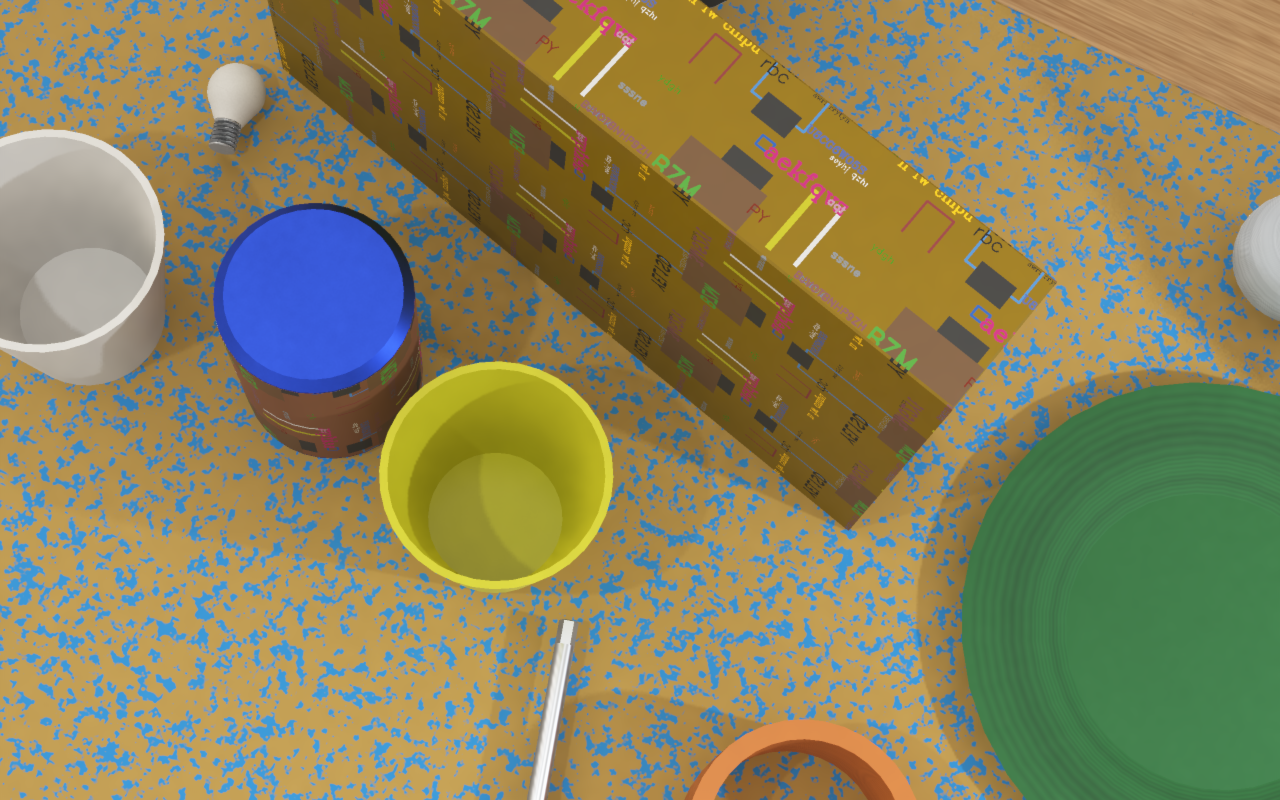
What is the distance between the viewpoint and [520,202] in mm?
808

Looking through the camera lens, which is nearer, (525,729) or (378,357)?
(378,357)

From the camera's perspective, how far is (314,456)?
0.843 m

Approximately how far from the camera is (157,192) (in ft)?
2.862

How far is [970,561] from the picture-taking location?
0.842 m

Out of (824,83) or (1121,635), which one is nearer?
(1121,635)

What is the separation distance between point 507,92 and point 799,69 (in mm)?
229

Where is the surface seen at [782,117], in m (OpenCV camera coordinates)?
(0.048, -0.095, 0.687)

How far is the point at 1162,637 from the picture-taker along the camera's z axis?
0.850 m

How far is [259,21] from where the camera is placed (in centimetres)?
89.6

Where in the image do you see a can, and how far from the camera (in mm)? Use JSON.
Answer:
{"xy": [320, 327], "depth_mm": 748}

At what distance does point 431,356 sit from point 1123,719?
0.325 m

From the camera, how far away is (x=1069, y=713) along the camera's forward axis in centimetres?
83.5

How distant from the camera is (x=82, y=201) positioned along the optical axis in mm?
823

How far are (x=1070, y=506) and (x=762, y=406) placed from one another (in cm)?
14.9

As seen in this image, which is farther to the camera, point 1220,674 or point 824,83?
point 824,83

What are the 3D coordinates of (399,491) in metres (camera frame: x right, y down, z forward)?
(-0.092, 0.035, 0.782)

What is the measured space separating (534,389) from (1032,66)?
29.3cm
